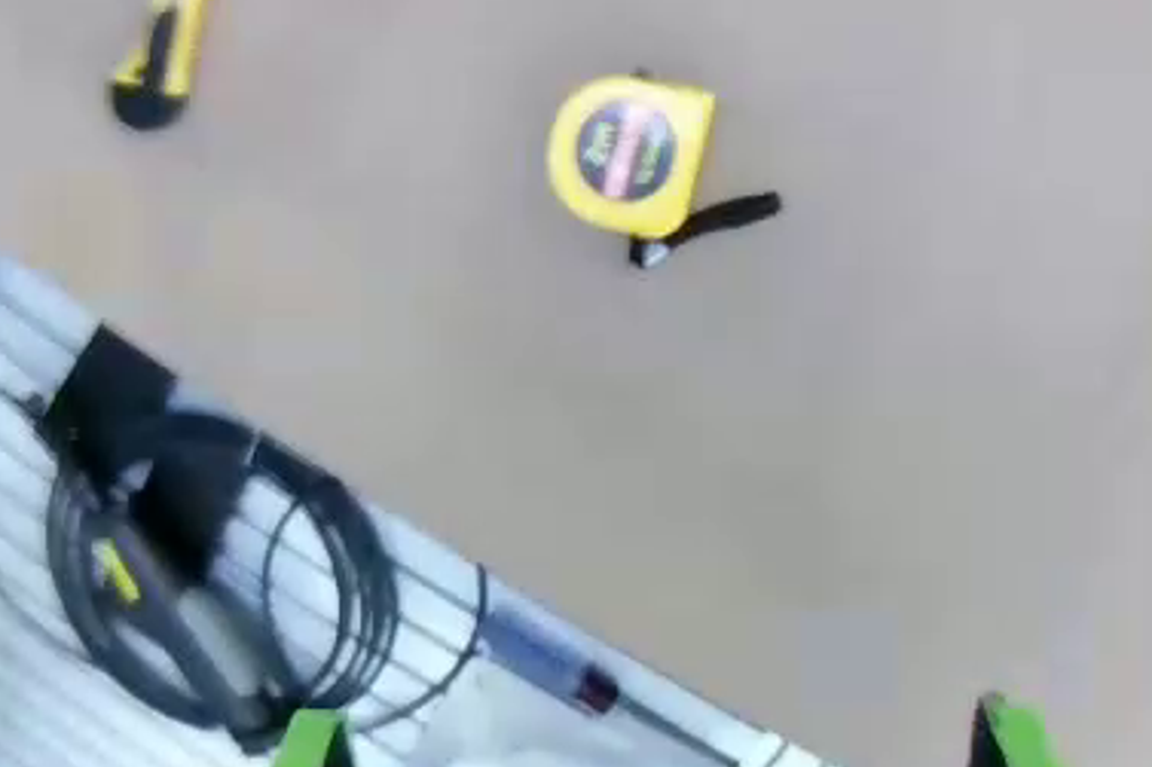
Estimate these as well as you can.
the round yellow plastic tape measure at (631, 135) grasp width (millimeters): 59
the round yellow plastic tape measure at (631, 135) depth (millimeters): 416
